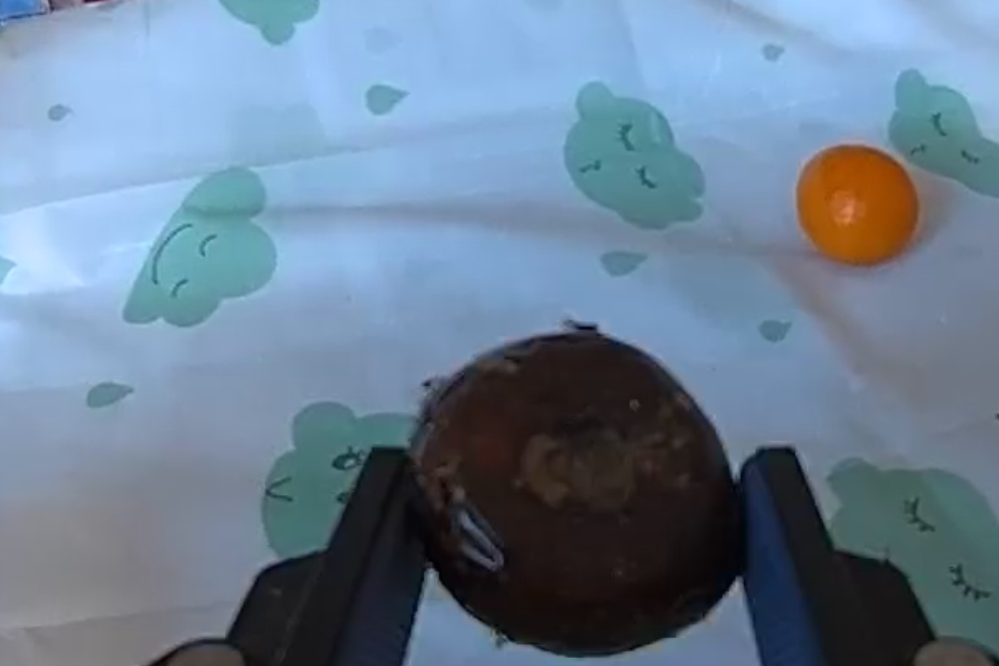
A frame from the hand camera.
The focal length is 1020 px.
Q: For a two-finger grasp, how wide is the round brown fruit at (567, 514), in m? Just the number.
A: 0.03
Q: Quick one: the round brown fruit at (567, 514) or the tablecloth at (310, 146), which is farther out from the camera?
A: tablecloth
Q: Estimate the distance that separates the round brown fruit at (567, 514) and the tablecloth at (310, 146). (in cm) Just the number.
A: 26
